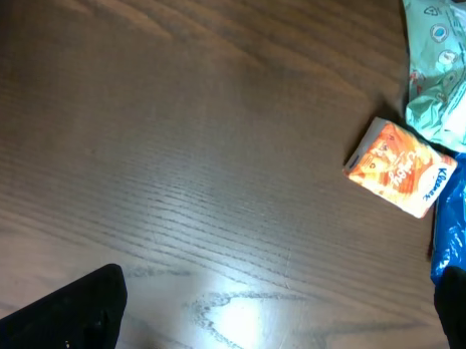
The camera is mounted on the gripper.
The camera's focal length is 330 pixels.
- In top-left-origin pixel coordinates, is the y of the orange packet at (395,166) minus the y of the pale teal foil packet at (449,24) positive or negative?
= positive
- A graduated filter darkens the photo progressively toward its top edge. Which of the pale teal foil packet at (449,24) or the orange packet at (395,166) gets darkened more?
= the pale teal foil packet
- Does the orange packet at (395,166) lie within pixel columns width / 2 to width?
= yes
